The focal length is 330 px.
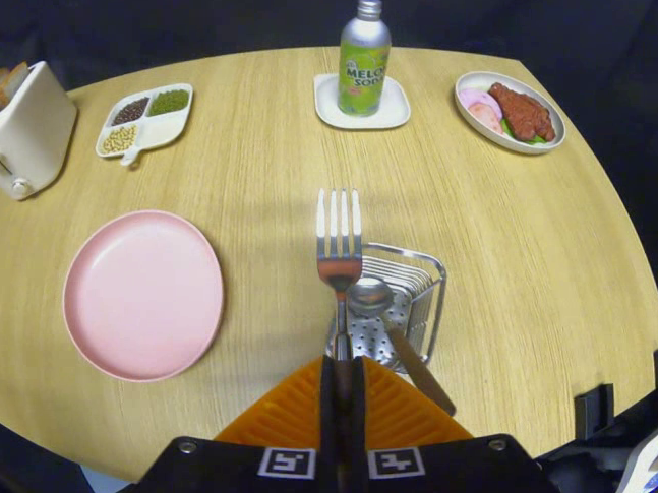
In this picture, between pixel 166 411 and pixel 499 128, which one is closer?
pixel 166 411

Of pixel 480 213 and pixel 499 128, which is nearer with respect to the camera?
pixel 480 213

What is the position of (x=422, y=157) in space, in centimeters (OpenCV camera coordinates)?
(12.1, -13.2, 40.5)

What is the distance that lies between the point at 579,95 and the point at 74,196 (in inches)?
42.30

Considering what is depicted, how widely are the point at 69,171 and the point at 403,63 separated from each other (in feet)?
2.04

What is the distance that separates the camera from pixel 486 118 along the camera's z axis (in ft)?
1.38

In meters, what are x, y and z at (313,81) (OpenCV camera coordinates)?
(-0.028, -0.307, 0.482)

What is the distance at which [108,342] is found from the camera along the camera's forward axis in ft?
0.97

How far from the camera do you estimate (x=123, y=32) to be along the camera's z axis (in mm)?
476

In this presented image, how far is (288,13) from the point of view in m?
0.50

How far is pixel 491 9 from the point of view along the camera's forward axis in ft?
1.51

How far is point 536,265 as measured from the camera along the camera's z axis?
0.34m

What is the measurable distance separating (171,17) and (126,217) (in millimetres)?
526

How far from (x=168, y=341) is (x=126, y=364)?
0.203 feet

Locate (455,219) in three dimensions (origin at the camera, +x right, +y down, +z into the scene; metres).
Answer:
(0.145, -0.035, 0.364)

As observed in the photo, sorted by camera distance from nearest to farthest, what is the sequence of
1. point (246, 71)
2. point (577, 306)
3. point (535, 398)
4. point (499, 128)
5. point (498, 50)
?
point (535, 398), point (577, 306), point (499, 128), point (246, 71), point (498, 50)

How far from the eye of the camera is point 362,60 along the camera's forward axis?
0.33 meters

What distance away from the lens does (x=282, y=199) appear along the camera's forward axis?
0.38m

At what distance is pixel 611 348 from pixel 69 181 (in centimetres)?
81.4

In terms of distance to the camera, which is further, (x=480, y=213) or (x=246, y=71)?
(x=246, y=71)

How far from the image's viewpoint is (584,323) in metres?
0.30

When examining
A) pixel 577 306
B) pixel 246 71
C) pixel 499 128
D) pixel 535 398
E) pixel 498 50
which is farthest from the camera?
pixel 498 50

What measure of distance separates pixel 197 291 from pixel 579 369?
439 mm
